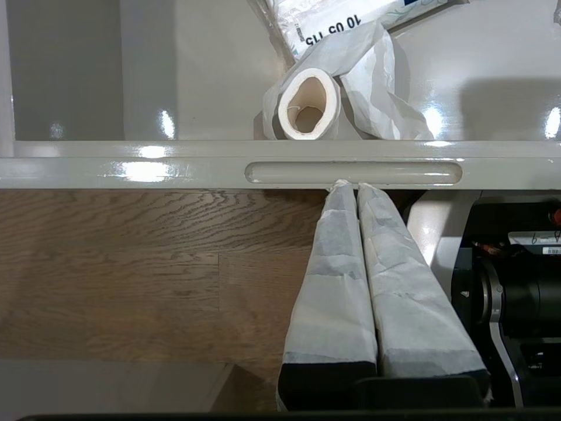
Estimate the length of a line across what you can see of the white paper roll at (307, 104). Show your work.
True size ≈ 5.2 cm
Edge pixels: (279, 104), (340, 104)
Apparent size = 340 − 279 = 61 px
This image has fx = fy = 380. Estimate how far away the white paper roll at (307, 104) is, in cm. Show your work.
Depth = focal length × true size / apparent size = 380 × 5.2 / 61 = 32.4 cm
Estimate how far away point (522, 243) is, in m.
0.58
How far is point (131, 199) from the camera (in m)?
0.82
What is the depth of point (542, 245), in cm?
57.8
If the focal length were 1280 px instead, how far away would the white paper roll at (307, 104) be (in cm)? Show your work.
Depth = focal length × true size / apparent size = 1280 × 5.2 / 61 = 109.1 cm
